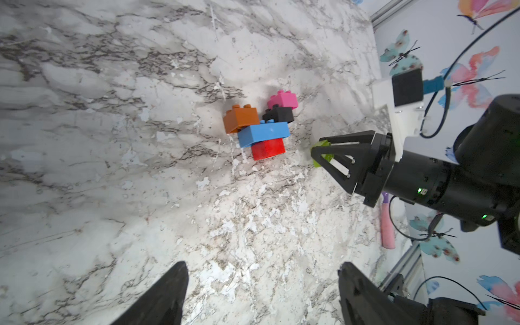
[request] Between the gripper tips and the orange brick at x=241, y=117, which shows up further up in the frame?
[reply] The orange brick at x=241, y=117
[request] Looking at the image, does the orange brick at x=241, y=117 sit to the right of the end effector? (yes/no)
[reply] No
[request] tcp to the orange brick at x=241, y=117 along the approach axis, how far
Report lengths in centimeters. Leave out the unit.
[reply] 14.5
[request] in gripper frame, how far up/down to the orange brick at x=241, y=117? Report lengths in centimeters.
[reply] 4.0 up
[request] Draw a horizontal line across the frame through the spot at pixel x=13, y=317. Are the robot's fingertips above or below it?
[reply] Above
